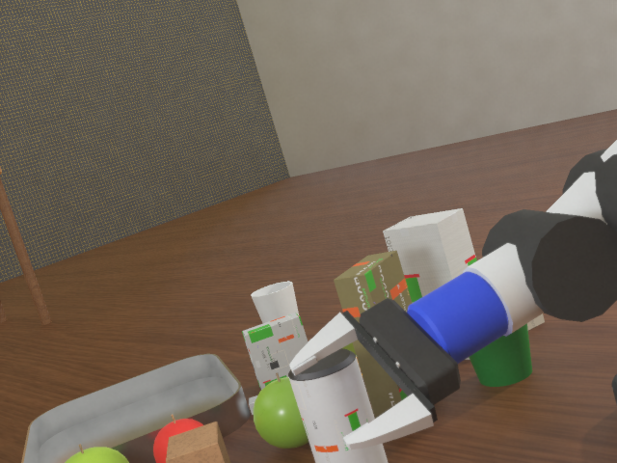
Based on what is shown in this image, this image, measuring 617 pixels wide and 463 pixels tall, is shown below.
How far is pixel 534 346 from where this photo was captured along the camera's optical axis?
0.958 meters

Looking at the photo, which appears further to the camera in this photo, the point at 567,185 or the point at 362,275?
the point at 362,275

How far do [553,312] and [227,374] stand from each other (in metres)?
0.593

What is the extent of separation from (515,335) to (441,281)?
0.138m

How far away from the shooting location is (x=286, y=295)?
1210 millimetres

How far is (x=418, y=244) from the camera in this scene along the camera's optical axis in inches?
38.38

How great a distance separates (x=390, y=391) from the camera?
83.9 cm

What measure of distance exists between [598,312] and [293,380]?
0.273 meters

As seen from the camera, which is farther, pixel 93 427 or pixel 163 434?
pixel 93 427

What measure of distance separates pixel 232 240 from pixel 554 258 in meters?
2.187

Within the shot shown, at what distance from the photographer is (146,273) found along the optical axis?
8.579 ft

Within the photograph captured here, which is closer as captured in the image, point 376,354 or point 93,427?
point 376,354

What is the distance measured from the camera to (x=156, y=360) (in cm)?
144.1

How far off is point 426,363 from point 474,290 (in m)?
0.074

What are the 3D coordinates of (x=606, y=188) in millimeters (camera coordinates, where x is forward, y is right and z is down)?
(651, 245, -35)

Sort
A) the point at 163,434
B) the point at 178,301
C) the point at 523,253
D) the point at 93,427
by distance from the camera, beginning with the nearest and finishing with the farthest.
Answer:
the point at 523,253 < the point at 163,434 < the point at 93,427 < the point at 178,301

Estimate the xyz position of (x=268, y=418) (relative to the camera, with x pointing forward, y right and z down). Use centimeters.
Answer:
(84.8, -4.3, 19.9)

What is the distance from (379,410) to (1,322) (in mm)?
1948

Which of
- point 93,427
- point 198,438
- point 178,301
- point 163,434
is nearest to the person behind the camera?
point 198,438

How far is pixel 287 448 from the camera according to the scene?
2.829 feet

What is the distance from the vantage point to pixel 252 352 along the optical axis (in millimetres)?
1080

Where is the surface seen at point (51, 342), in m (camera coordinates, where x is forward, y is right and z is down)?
(1.911, -0.619, 0.268)

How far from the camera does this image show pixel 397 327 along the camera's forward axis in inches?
25.82
